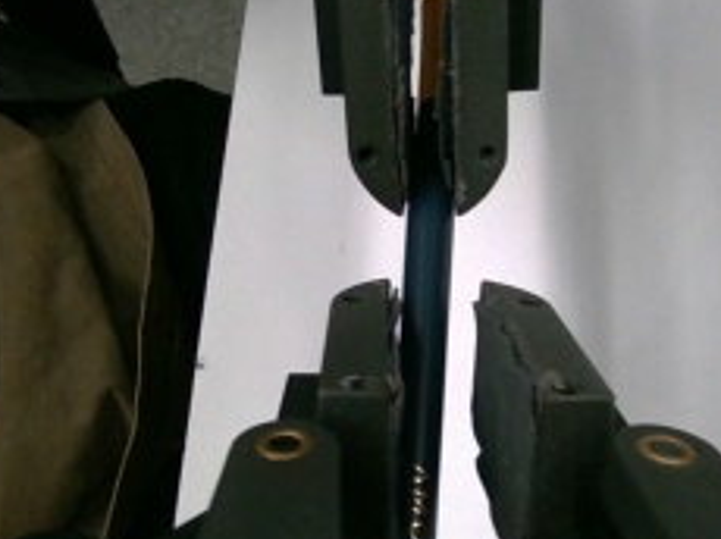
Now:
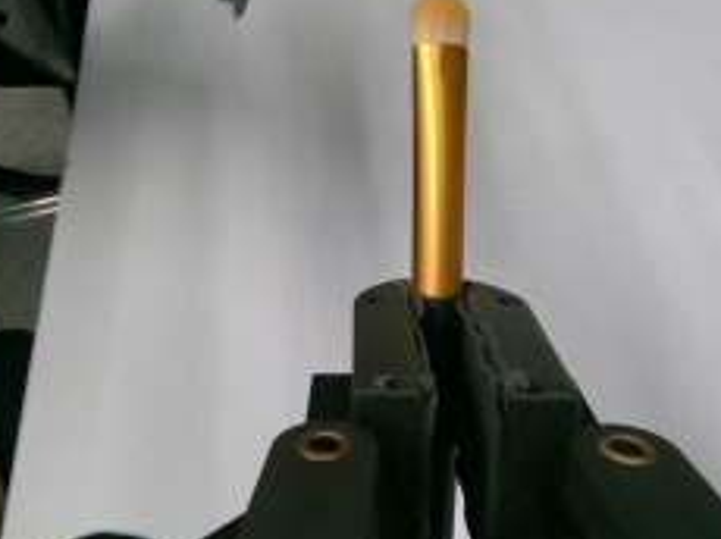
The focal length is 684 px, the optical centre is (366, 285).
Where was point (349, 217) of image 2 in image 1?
[617, 19]
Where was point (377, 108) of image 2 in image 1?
out of view
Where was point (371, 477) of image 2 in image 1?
on the gripper
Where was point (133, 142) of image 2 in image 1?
out of view
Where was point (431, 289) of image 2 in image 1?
moved
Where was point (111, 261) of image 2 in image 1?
hidden
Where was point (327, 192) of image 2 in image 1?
out of view
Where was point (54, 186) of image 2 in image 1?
out of view
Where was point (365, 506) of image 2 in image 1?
on the gripper
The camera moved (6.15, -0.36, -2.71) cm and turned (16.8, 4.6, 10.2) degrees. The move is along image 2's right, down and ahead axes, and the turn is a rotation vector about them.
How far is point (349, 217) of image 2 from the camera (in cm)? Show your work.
Match in image 1: (617, 19)
Lens distortion: small
Corrected for the turn = (617, 19) rotated by (-16.8, -4.6, -10.2) degrees = (512, 203)
Disparity in x = 512 - 349 = 163 px
Pixels from centre = 512 - 366 = 146 px
Depth = (focal length × move right - pixels from centre × move ahead) / disparity = (684 × 6.15 - 146 × (-2.71)) / 163 = (4206.6 - (-395.66)) / 163 = 4602.26 / 163 = 28.2 cm
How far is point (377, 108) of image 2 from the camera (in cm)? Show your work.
Match in image 1: out of view, so can't triangulate
Depth ≈ 31.5 cm
